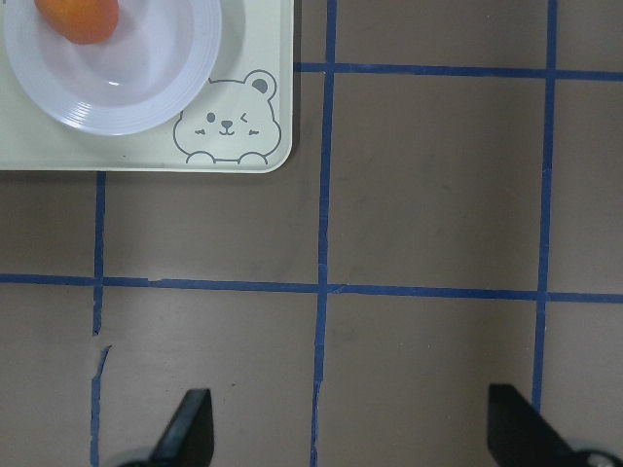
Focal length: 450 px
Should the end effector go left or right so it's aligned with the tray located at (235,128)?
left
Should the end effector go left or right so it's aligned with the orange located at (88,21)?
left
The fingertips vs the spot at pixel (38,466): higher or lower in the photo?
higher
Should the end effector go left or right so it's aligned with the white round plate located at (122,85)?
left
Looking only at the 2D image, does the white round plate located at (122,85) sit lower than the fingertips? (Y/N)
N
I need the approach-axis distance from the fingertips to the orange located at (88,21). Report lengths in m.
0.299 metres
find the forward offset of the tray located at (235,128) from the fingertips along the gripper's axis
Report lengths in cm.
34.3 centimetres
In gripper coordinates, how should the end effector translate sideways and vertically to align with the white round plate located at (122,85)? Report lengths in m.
0.218 metres to the left, 0.180 metres up
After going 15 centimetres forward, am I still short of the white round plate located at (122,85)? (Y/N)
Y
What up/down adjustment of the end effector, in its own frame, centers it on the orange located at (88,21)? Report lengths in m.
0.230 metres up
